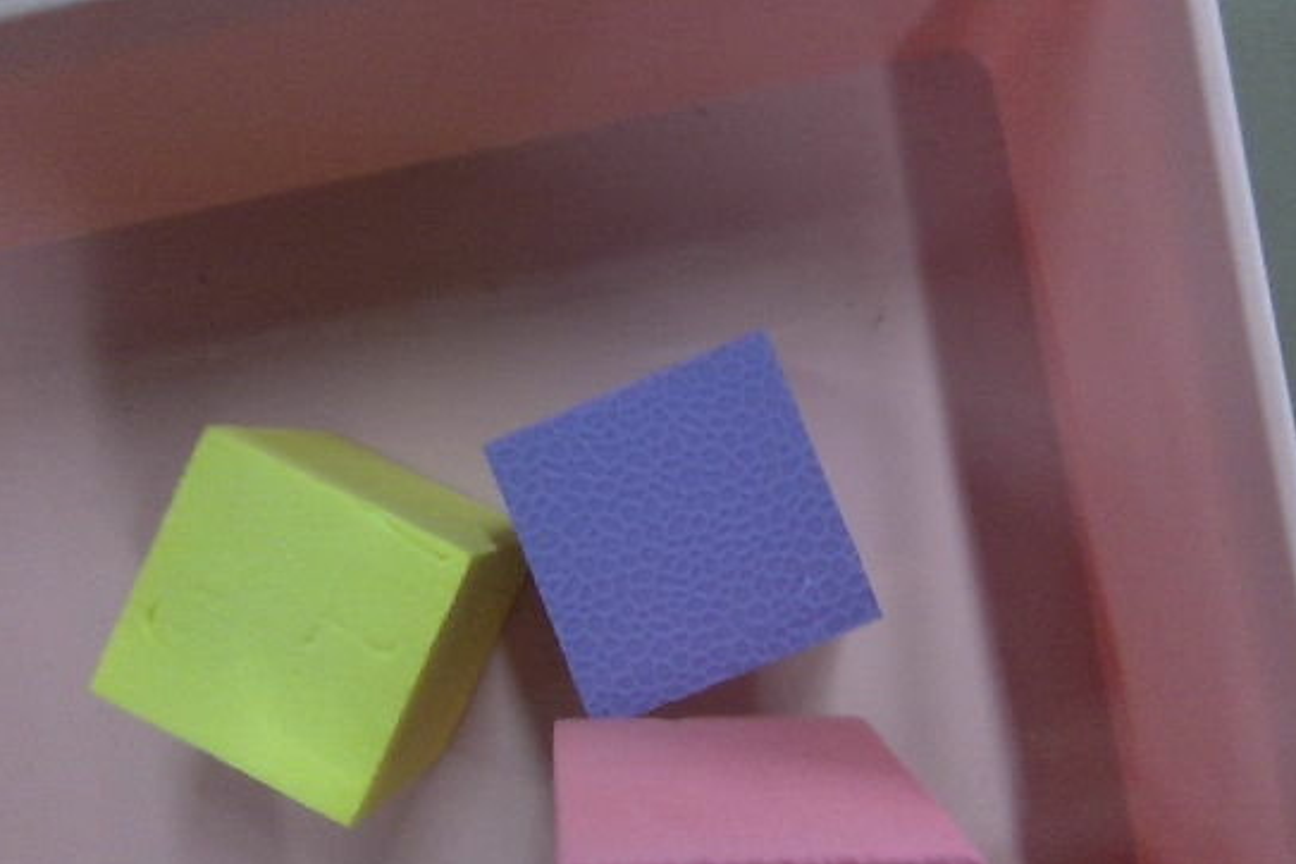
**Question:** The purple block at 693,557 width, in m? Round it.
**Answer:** approx. 0.06 m

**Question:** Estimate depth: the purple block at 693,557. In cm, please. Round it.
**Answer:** approx. 21 cm

